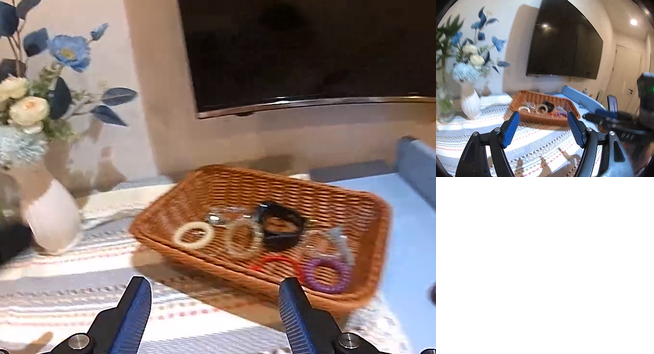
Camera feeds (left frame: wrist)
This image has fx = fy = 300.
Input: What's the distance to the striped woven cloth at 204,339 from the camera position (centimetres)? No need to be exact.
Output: 27 centimetres
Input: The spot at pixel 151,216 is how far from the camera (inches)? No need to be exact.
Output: 15 inches
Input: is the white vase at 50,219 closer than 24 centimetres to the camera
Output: No
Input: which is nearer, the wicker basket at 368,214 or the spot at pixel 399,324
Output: The spot at pixel 399,324
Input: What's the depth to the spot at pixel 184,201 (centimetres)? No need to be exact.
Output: 42 centimetres
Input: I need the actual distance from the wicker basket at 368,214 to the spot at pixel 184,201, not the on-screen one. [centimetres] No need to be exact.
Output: 25 centimetres
